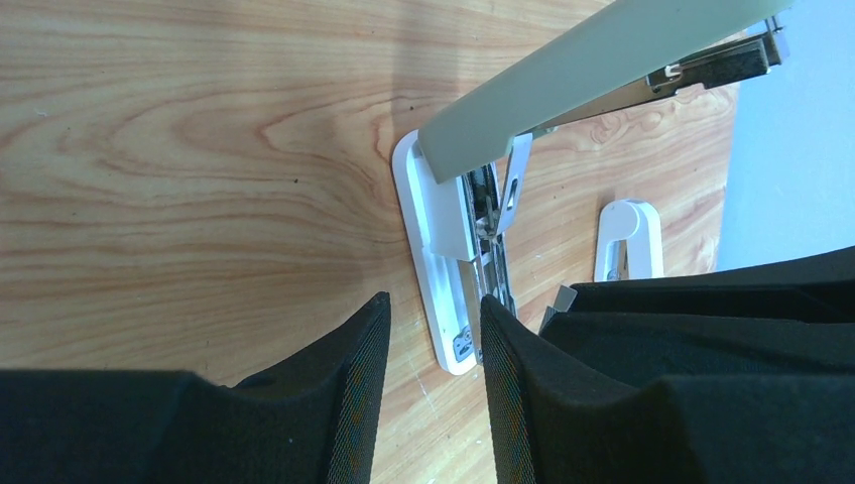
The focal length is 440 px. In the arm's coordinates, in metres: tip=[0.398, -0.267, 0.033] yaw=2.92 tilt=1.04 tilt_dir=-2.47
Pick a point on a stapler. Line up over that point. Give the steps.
Stapler: at (633, 54)
Where the gripper would land: (389, 289)
Error right in the image ~ -0.013 m, ignoring height (the point only appears right of the landing spot because of the viewpoint)
Error up in the image ~ 0.066 m
Image right, in the arm's axes = (cos(yaw), sin(yaw)) = (cos(2.92), sin(2.92)) = (-0.976, 0.220)
Image up, in the arm's axes = (-sin(yaw), cos(yaw)) = (-0.220, -0.976)
Move = error right * image right + error up * image up = -0.013 * (-0.976, 0.220) + 0.066 * (-0.220, -0.976) = (-0.002, -0.067) m
Target = tip + move = (0.398, -0.267) + (-0.002, -0.067) = (0.396, -0.334) m
Distance to move = sqrt((-0.002)**2 + (-0.067)**2) = 0.067 m
Lined up already (within 0.02 m)? 0.067 >= 0.02, so no
